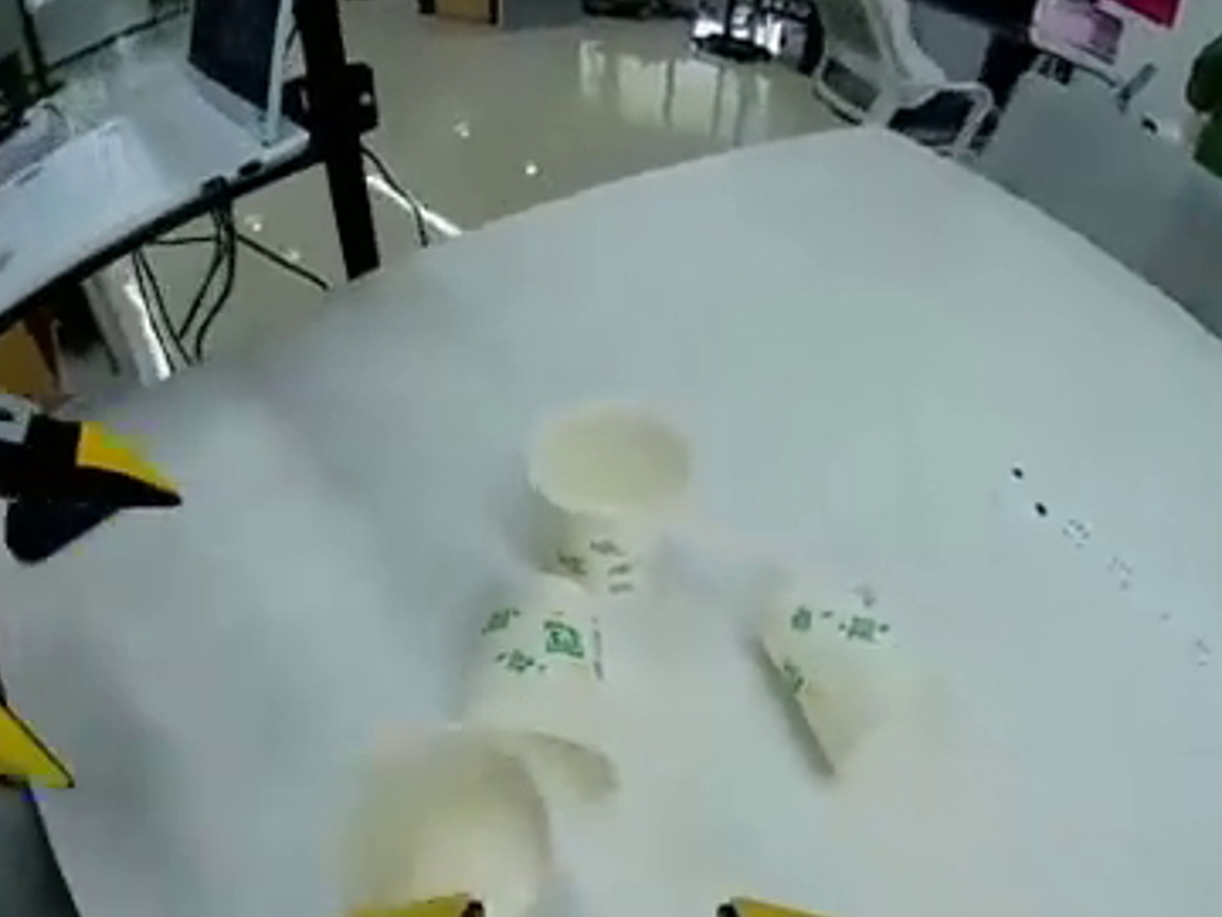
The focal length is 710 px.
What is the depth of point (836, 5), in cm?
133.6
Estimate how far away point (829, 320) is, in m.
0.525
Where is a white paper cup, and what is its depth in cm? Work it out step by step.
Location: (609, 466)
Opposite edges: (529, 457), (667, 523)
Apparent size = √((667 − 529)² + (523 − 457)²) = 153 px
Physical size ≈ 6.7 cm
Distance = focal length × physical size ÷ apparent size = 710 × 6.7 ÷ 153 = 31.1 cm
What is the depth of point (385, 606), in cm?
35.8
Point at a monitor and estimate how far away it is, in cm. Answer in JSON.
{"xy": [239, 18], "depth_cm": 35.1}
